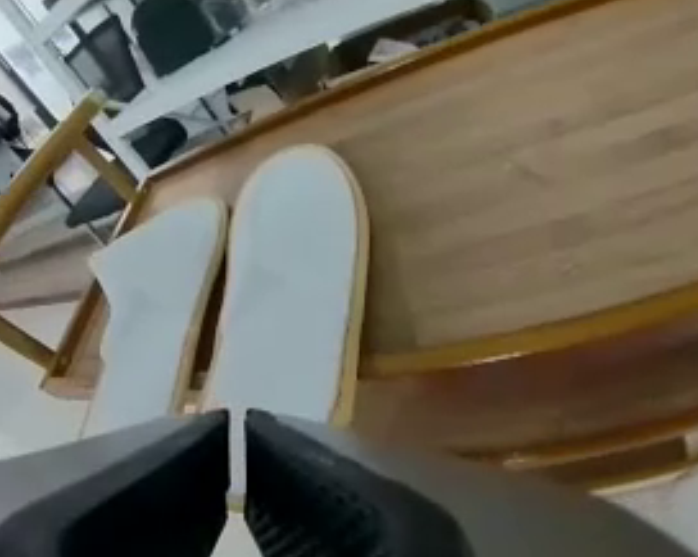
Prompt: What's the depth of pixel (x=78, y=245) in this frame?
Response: Somewhere near 1.915 m.

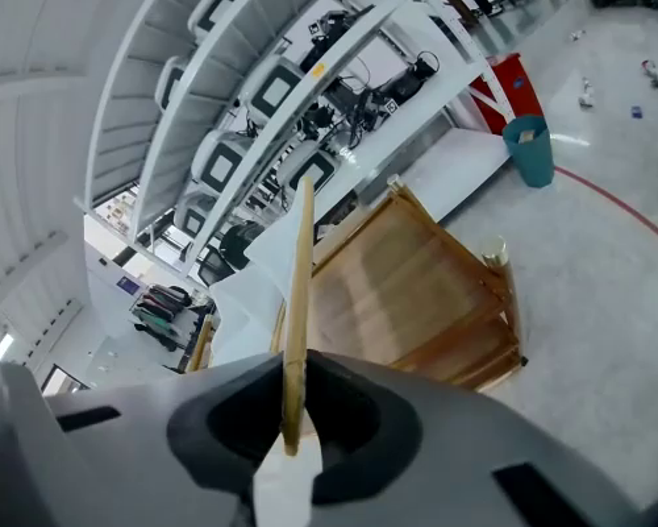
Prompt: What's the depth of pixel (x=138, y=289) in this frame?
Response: Somewhere near 3.091 m.

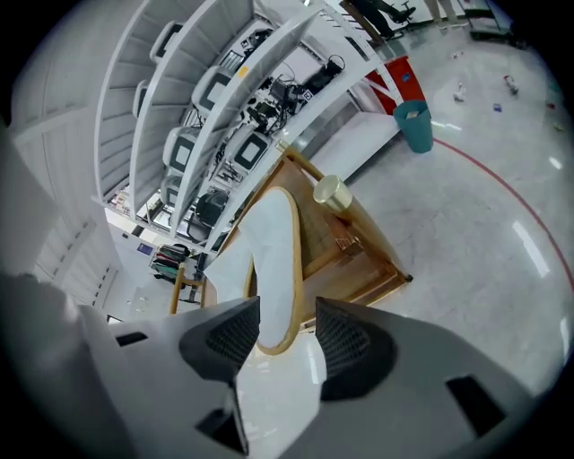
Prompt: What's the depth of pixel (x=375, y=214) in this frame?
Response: Somewhere near 0.752 m.

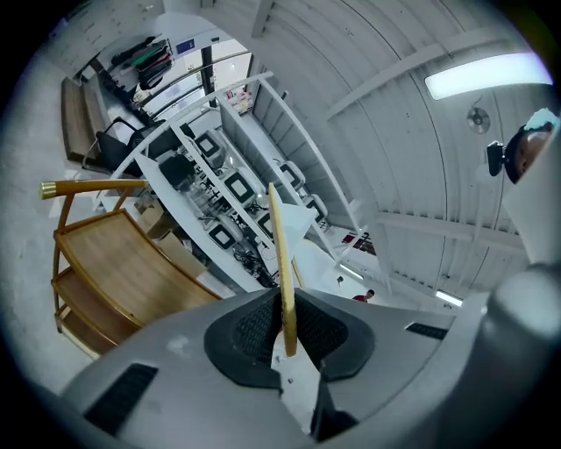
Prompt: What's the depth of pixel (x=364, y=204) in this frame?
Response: Somewhere near 2.012 m.

